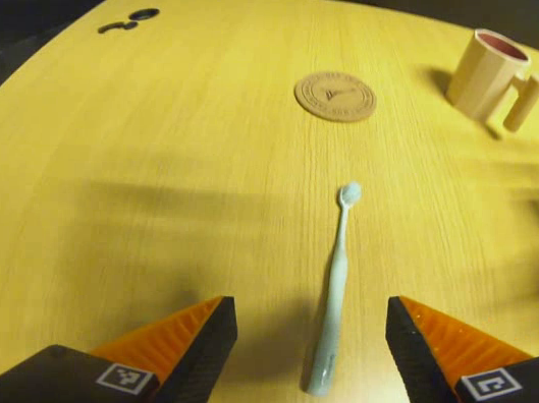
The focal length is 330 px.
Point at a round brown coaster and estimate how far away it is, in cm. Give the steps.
Pixel: (335, 96)
Edges: (295, 97), (375, 97)
Span in pixels = 375 - 295 = 80 px
Actual span: about 8.9 cm
Distance = focal length * actual span / span in pixels = 330 * 8.9 / 80 = 36.7 cm
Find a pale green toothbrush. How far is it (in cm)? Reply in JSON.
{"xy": [334, 302], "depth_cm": 18.8}
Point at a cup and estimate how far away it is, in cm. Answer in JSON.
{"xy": [490, 76], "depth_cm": 32.3}
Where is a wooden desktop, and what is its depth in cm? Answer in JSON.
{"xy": [95, 193], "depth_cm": 20.9}
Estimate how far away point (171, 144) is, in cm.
25.9
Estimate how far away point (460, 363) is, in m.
0.080
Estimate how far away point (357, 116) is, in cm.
32.4
